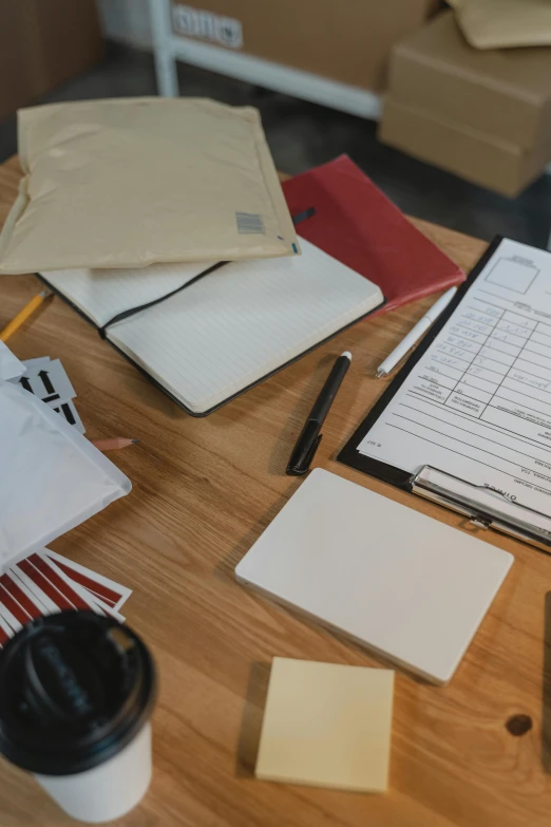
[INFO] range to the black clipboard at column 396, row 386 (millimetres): 929
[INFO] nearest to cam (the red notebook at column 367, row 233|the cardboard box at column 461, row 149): red notebook
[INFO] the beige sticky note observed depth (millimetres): 744
